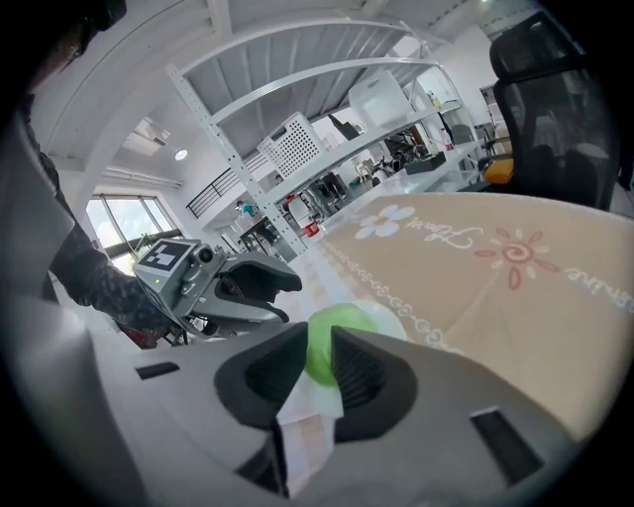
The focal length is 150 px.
[request] the spot at pixel [338, 217] further than 700 millimetres from cam
Format: JSON
[reply] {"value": true}
[request] Estimate, in the real 3D scene, the distance from the spot at pixel [338, 217] to the spot at pixel [198, 166]. [millimeters] Format: JSON
[reply] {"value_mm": 6734}
[request] What's the extra depth of the spot at pixel [366, 171] beyond the spot at pixel [425, 180]? [millimeters] Format: JSON
[reply] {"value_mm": 3245}
[request] distance camera the spot at pixel [228, 273]
[millimeters] Format: JSON
[reply] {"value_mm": 173}
